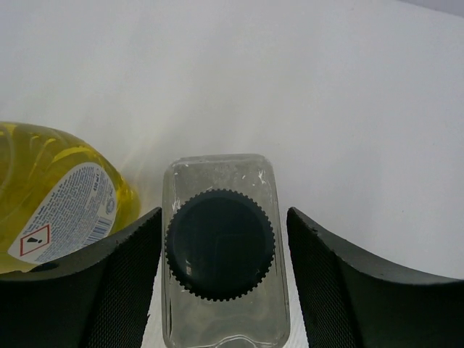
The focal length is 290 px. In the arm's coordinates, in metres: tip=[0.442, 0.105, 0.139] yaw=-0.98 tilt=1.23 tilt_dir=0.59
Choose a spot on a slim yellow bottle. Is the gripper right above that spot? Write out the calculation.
Slim yellow bottle: at (65, 199)
Spot straight below the gripper: (224, 214)
Gap right in the image: about -0.093 m
Gap up in the image: about 0.012 m
Image right, in the arm's axes = (cos(yaw), sin(yaw)) = (cos(-0.98), sin(-0.98)) = (0.557, -0.830)
Image up, in the arm's axes = (-sin(yaw), cos(yaw)) = (0.830, 0.557)
Move = gap right * image right + gap up * image up = -0.093 * (0.557, -0.830) + 0.012 * (0.830, 0.557) = (-0.042, 0.084) m
Goal = tip + move = (0.442, 0.105) + (-0.042, 0.084) = (0.400, 0.189) m
Distance to move = sqrt((-0.042)^2 + 0.084^2) = 0.094 m
Lined up (within 0.02 m)? 0.094 >= 0.02, so no
